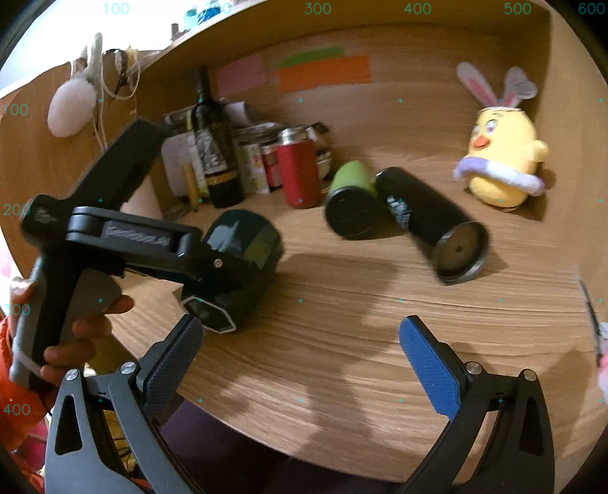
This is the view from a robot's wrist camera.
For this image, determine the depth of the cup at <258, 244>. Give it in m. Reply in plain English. The cup at <258, 244> is at a depth of 0.177 m.
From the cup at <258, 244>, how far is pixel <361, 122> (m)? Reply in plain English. A string stretched from the cup at <258, 244> to pixel <361, 122> would measure 0.391 m.
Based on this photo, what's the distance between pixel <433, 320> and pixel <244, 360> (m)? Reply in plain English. A string stretched from pixel <433, 320> to pixel <244, 360> would measure 0.143 m.
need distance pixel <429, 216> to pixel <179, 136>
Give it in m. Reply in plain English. The distance separating pixel <429, 216> and pixel <179, 136> is roughly 0.496 m.
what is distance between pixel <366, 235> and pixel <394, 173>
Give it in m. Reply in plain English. As the crow flies, pixel <366, 235> to pixel <394, 173> is 0.098 m.
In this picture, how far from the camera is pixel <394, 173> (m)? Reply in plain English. The camera sees pixel <394, 173> at a depth of 0.279 m.
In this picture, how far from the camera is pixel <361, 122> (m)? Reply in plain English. From the look of it, pixel <361, 122> is 0.420 m from the camera.
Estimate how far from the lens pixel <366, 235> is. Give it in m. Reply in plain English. The distance between the lens and pixel <366, 235> is 0.262 m.
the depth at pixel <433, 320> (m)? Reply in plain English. The z-distance from the camera to pixel <433, 320> is 0.152 m.
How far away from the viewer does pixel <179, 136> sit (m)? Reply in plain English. Pixel <179, 136> is at a depth of 0.418 m.
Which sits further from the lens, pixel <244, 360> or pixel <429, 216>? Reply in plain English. Given pixel <429, 216> and pixel <244, 360>, the farther one from the lens is pixel <429, 216>.
